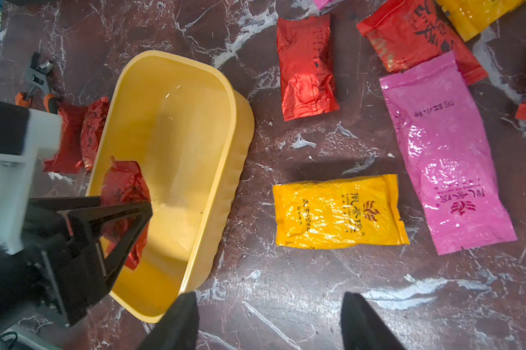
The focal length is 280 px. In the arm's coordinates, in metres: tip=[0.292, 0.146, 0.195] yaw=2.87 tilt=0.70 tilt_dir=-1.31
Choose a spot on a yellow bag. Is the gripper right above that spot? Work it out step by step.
Yellow bag: pixel (338, 213)
Spot straight below the gripper: (339, 236)
Offset right in the image ≈ 0.000 m
Offset up in the image ≈ 0.018 m
Image right, in the arm's axes = (cos(yaw), sin(yaw)) = (cos(2.87), sin(2.87)) = (-0.963, 0.268)
Image up, in the arm's axes = (-sin(yaw), cos(yaw)) = (-0.268, -0.963)
Move = offset right · image right + offset up · image up = 0.000 · (-0.963, 0.268) + 0.018 · (-0.268, -0.963) = (-0.005, -0.017) m
New position = tip + move = (0.292, 0.146) + (-0.005, -0.017) = (0.287, 0.129) m
Length of the move = √((-0.005)² + (-0.017)²) = 0.018 m
Lined up (within 0.02 m)? 0.018 < 0.02, so yes
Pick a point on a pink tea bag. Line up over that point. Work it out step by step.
Pink tea bag: pixel (442, 137)
Spot straight below the gripper: (339, 236)
Offset right in the image ≈ 0.078 m
Offset up in the image ≈ 0.074 m
Image right, in the arm's axes = (cos(yaw), sin(yaw)) = (cos(2.87), sin(2.87)) = (-0.963, 0.268)
Image up, in the arm's axes = (-sin(yaw), cos(yaw)) = (-0.268, -0.963)
Move = offset right · image right + offset up · image up = 0.078 · (-0.963, 0.268) + 0.074 · (-0.268, -0.963) = (-0.095, -0.050) m
New position = tip + move = (0.292, 0.146) + (-0.095, -0.050) = (0.197, 0.096) m
Length of the move = √((-0.095)² + (-0.050)²) = 0.107 m
Lined up already (within 0.02 m)? 0.107 ≥ 0.02, so no
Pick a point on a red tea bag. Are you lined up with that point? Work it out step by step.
Red tea bag: pixel (303, 37)
Spot straight below the gripper: (339, 236)
Offset right in the image ≈ -0.030 m
Offset up in the image ≈ 0.172 m
Image right, in the arm's axes = (cos(yaw), sin(yaw)) = (cos(2.87), sin(2.87)) = (-0.963, 0.268)
Image up, in the arm's axes = (-sin(yaw), cos(yaw)) = (-0.268, -0.963)
Move = offset right · image right + offset up · image up = -0.030 · (-0.963, 0.268) + 0.172 · (-0.268, -0.963) = (-0.017, -0.174) m
New position = tip + move = (0.292, 0.146) + (-0.017, -0.174) = (0.275, -0.028) m
Length of the move = √((-0.017)² + (-0.174)²) = 0.175 m
Lined up (within 0.02 m)? 0.175 ≥ 0.02, so no
